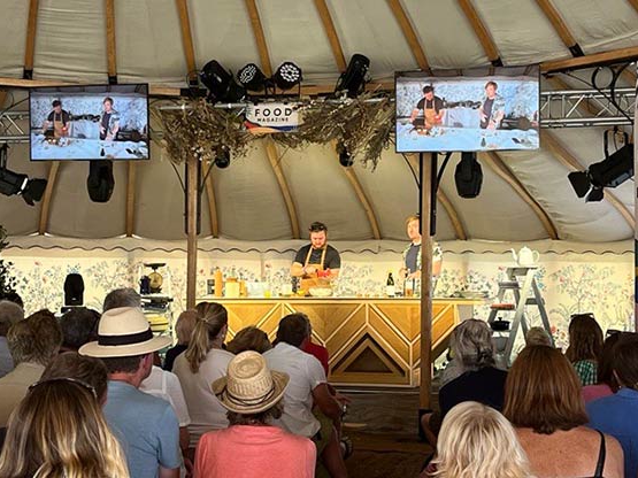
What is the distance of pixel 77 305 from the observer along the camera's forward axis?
439 inches

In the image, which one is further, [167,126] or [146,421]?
[167,126]

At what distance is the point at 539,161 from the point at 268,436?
7.38 metres

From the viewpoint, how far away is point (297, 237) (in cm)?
1236

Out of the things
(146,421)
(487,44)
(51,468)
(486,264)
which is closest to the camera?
(51,468)

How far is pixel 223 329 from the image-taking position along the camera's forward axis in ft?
17.1

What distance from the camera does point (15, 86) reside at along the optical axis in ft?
29.5

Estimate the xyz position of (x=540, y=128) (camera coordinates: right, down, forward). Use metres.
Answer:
(1.89, -0.94, 8.43)

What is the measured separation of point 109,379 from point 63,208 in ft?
29.8

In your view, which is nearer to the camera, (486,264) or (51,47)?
(51,47)

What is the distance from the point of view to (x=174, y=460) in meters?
3.25

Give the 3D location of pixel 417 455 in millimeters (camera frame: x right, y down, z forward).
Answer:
(748, 1640, 7508)

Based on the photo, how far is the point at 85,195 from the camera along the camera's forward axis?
470 inches

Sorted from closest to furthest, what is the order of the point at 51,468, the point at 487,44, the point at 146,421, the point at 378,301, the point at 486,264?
the point at 51,468 → the point at 146,421 → the point at 487,44 → the point at 378,301 → the point at 486,264

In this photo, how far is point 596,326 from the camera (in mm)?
4989

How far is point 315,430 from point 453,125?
359cm

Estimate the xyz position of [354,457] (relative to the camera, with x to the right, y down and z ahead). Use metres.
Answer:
(0.26, 1.61, 7.31)

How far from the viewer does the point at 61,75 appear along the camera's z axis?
9030 millimetres

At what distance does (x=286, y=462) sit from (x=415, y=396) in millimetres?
6149

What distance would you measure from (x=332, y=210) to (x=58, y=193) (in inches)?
130

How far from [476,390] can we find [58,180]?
28.1ft

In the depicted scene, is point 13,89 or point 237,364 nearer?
point 237,364

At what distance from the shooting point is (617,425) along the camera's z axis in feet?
11.7
